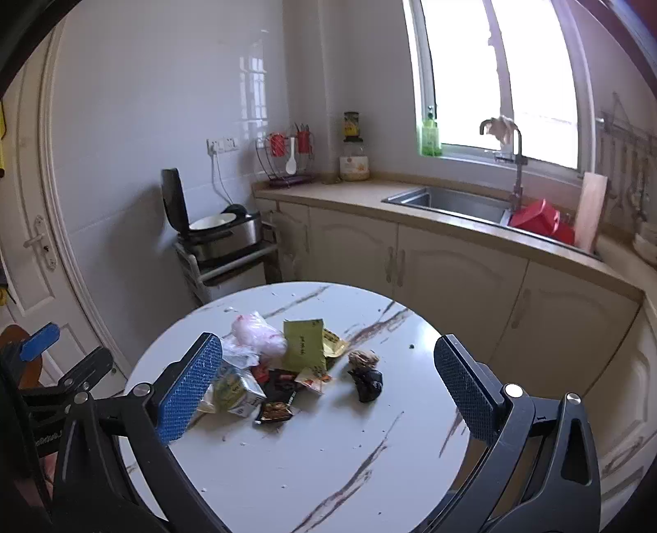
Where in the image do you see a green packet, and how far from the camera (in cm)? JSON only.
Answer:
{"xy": [304, 345], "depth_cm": 37.4}

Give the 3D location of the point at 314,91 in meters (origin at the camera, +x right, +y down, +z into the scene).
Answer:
(-0.060, -1.055, 1.283)

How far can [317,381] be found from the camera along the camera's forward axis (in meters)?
0.34

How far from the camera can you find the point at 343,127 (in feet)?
4.58

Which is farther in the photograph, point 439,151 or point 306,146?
point 306,146

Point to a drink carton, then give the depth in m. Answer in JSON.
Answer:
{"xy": [236, 390], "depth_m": 0.292}

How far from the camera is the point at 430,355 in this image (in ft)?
1.26

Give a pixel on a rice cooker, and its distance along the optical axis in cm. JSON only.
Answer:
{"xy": [218, 233], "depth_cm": 100.2}

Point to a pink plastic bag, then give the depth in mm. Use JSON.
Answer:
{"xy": [257, 338], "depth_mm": 369}

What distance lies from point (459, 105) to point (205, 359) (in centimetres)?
149.7

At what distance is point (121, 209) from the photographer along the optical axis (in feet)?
2.99

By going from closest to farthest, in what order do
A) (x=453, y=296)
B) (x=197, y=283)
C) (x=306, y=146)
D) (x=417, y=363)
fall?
(x=417, y=363) < (x=453, y=296) < (x=197, y=283) < (x=306, y=146)

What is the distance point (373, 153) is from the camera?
1391 millimetres

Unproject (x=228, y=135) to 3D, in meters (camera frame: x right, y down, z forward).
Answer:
(-0.535, -0.715, 1.199)

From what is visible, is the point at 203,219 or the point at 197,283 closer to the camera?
the point at 197,283

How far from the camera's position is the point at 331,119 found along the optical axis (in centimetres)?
132.8

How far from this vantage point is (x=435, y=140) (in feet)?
3.73

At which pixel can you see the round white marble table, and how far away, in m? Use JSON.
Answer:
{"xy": [311, 443], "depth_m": 0.267}

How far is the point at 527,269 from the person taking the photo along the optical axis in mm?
546

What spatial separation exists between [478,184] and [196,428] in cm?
138.6

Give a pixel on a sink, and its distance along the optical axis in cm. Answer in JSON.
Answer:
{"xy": [447, 201], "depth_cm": 112.3}

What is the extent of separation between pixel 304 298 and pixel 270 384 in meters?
0.25

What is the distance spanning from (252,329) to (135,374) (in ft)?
0.90
